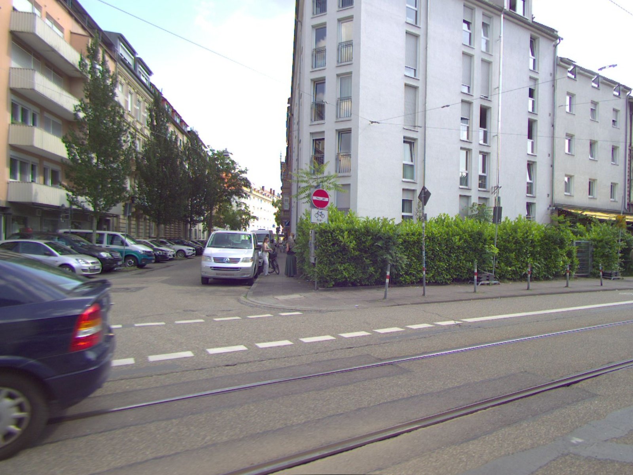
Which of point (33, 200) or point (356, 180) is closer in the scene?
point (356, 180)

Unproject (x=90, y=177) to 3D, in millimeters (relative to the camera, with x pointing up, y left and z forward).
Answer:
(2860, 11136, 19913)

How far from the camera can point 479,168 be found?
26703mm

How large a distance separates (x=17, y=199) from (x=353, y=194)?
59.2 ft

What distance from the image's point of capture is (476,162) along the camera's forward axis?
2318 cm

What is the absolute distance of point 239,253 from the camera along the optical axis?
45.4 feet

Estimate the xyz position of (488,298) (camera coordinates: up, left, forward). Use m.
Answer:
(-1.60, -4.74, 10.44)

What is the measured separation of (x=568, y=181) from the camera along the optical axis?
27910mm

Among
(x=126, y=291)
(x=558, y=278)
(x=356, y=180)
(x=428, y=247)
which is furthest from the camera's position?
(x=356, y=180)

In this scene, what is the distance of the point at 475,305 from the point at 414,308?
5.32ft

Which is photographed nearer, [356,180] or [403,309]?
[403,309]

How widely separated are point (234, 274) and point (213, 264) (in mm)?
766

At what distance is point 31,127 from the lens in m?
21.0

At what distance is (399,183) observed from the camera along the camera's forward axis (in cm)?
2044

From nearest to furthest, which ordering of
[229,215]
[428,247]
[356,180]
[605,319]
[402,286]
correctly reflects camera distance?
[605,319] → [402,286] → [428,247] → [356,180] → [229,215]

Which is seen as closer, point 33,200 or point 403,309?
point 403,309

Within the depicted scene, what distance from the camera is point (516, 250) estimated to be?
52.0 feet

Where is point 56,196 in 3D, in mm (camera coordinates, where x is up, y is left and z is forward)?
(2274, 15021, 23491)

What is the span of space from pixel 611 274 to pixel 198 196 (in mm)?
35639

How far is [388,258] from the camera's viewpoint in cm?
1258

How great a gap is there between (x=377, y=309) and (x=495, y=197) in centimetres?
1813

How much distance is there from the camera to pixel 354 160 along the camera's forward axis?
19217 millimetres

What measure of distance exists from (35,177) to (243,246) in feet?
55.1
